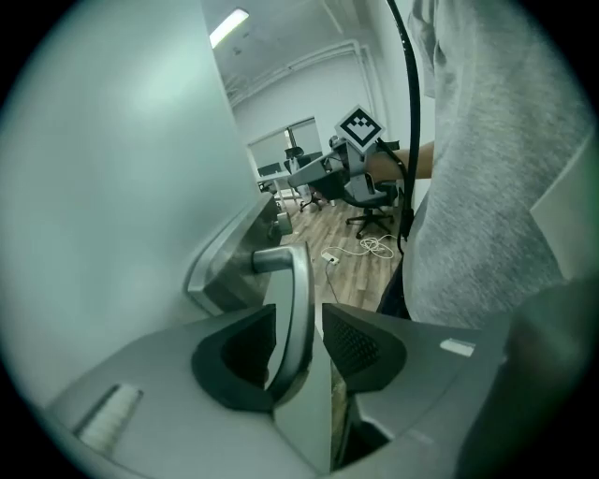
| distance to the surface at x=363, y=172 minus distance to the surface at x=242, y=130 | -2.8 m. |
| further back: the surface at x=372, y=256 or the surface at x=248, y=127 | The surface at x=248, y=127. |
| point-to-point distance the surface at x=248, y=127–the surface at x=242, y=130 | 0.2 m. |
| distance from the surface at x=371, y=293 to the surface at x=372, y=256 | 0.4 m. |
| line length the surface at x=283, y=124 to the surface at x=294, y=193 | 1.6 m. |
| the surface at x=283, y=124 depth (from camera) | 2.6 m. |
